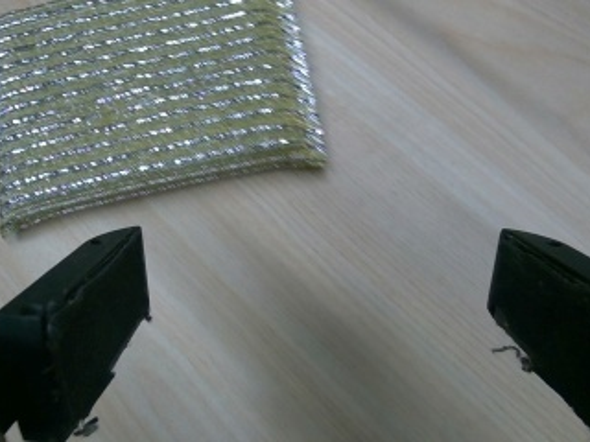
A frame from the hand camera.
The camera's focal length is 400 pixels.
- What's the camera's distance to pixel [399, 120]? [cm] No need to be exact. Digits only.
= 16
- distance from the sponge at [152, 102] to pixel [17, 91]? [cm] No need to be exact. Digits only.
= 6
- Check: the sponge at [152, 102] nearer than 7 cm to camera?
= no
